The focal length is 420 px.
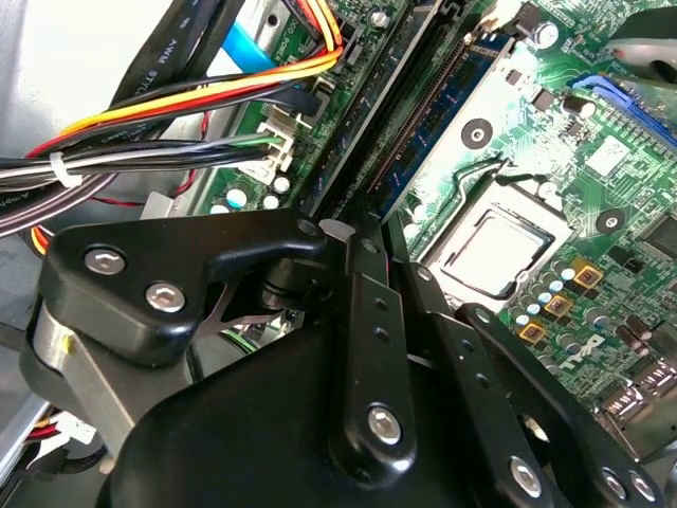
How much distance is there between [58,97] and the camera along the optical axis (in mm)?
164

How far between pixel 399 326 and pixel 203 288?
0.042 m

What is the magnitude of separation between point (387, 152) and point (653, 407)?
20.3 cm

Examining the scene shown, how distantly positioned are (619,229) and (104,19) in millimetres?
223

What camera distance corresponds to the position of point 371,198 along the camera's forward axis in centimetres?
16.5

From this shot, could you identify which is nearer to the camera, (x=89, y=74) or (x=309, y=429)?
(x=309, y=429)

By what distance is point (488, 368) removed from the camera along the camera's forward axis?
92 mm

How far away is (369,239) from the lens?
0.134 meters

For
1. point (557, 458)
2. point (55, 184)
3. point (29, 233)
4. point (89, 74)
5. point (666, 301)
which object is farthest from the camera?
point (666, 301)

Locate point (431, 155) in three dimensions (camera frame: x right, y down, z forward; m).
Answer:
(0.033, -0.033, 0.147)

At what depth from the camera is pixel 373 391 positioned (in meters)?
0.071

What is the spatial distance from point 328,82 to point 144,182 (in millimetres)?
94

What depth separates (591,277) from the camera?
18.7 cm

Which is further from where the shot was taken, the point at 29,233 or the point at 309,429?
the point at 29,233

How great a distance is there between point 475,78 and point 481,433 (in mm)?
108

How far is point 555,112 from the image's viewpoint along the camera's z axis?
156mm

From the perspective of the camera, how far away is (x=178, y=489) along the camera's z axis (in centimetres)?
5.1

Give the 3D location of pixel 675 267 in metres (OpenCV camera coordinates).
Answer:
(0.156, 0.008, 0.191)

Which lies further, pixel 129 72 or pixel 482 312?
pixel 482 312

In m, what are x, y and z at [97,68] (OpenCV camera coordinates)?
(-0.092, -0.070, 0.159)

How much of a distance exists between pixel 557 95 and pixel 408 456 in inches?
5.67

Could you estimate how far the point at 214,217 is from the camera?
102mm

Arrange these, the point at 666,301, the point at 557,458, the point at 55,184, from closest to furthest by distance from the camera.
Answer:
the point at 557,458 → the point at 55,184 → the point at 666,301
